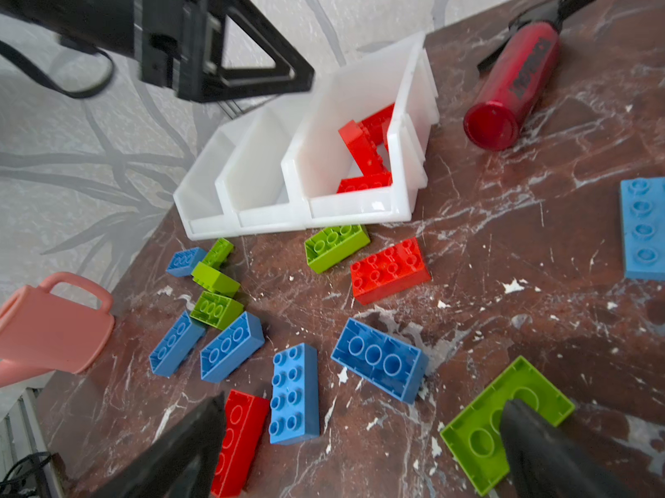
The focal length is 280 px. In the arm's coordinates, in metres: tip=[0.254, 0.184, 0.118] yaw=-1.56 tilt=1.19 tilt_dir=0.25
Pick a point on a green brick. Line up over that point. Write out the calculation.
Green brick: pixel (475, 435)
Going straight down, the gripper lands at: (439, 440)
Offset right in the image ≈ 0.020 m
Offset up in the image ≈ 0.002 m
Image right, in the arm's axes = (cos(yaw), sin(yaw)) = (cos(-1.56), sin(-1.56)) = (0.011, -1.000)
Image up, in the arm's axes = (-sin(yaw), cos(yaw)) = (1.000, 0.011)
Move = offset right × image right + offset up × image up = 0.020 × (0.011, -1.000) + 0.002 × (1.000, 0.011) = (0.002, -0.020) m
New position = tip + move = (0.254, 0.184) + (0.002, -0.020) = (0.256, 0.164) m
Length of the move = √(0.002² + (-0.020)²) = 0.02010 m
Lined up before moving (within 0.02 m)? 0.02010 ≥ 0.02, so no
